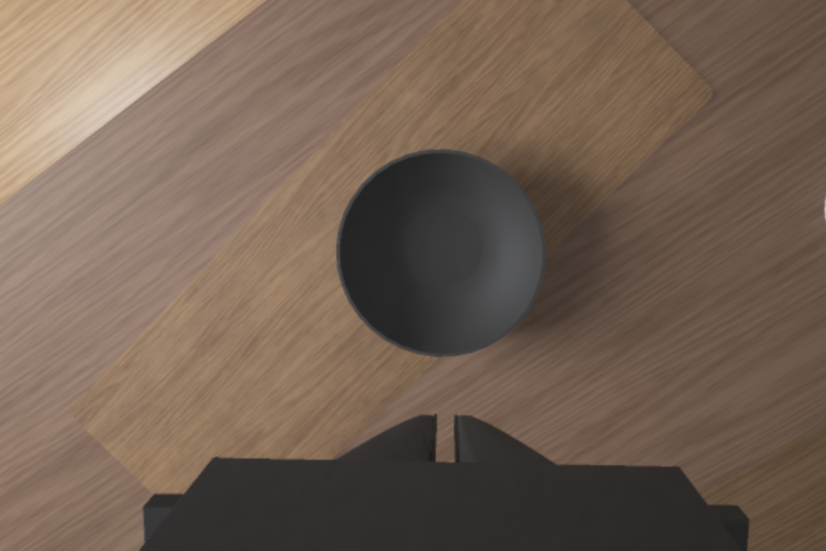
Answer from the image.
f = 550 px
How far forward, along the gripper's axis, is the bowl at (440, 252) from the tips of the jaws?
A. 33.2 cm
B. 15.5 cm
A. 33.2 cm
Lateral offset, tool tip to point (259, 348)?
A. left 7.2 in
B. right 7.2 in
A. left 7.2 in
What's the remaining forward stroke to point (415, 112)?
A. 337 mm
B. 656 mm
A. 337 mm
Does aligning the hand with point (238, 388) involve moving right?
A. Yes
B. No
B. No
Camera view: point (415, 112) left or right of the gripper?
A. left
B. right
A. left
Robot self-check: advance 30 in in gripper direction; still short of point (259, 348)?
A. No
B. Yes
A. No
